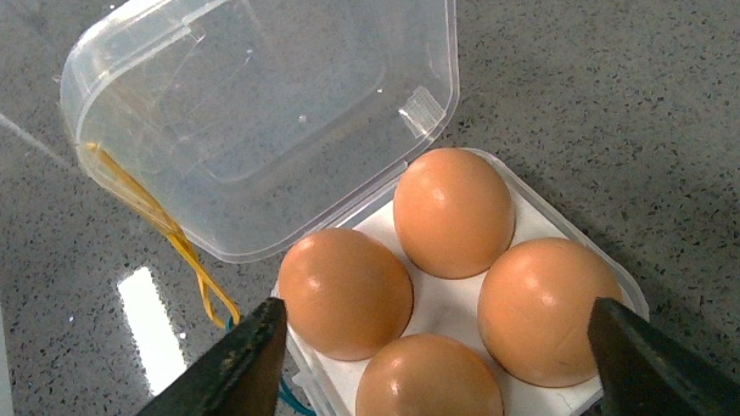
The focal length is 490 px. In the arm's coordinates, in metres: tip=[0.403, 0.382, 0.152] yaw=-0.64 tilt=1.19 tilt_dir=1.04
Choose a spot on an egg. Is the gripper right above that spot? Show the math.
Egg: pixel (542, 287)
Where the gripper would land: (451, 364)
Offset right in the picture ~ 0.026 m
Offset up in the picture ~ 0.017 m
Picture right, in the arm's axes = (cos(yaw), sin(yaw)) = (cos(-0.64), sin(-0.64)) = (0.802, -0.597)
Picture up, in the arm's axes = (-sin(yaw), cos(yaw)) = (0.597, 0.802)
Move = offset right * picture right + offset up * picture up = 0.026 * (0.802, -0.597) + 0.017 * (0.597, 0.802) = (0.031, -0.002) m
Target = tip + move = (0.403, 0.382) + (0.031, -0.002) = (0.434, 0.380) m
Distance to move = sqrt(0.031**2 + (-0.002)**2) = 0.031 m
Lined up (within 0.02 m)? 0.031 >= 0.02, so no
